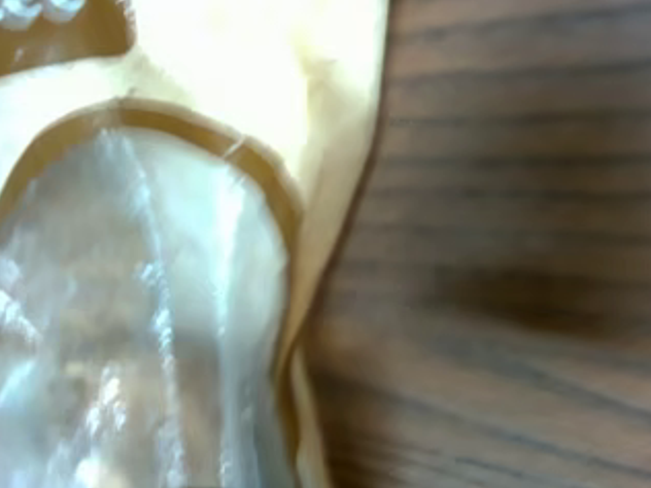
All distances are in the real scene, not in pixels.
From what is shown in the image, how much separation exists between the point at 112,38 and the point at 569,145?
0.080 m

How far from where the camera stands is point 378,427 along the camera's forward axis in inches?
5.41

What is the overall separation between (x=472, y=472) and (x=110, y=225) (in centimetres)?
8.4

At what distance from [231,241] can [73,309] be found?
3.3 centimetres

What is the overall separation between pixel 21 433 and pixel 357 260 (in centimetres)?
7.4

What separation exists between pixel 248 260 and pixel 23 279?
4.4 centimetres

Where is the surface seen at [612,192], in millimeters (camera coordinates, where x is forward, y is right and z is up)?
(116, 50, 9)

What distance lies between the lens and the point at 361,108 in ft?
0.404

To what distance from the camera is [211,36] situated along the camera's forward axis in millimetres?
114

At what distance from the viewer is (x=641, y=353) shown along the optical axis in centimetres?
11.7

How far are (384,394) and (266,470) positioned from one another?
0.033 m

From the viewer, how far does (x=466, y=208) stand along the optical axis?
0.412 ft

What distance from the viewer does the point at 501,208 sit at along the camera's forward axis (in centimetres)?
12.3

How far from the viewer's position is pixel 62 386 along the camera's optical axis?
0.122 meters

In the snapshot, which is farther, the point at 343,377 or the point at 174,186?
the point at 343,377

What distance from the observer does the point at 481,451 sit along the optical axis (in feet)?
0.427

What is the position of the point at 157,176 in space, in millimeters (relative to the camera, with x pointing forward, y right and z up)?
(114, -29, 11)

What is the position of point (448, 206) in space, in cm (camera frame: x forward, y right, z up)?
(12.7, 2.3, 0.7)

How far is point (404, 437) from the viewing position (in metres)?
0.136
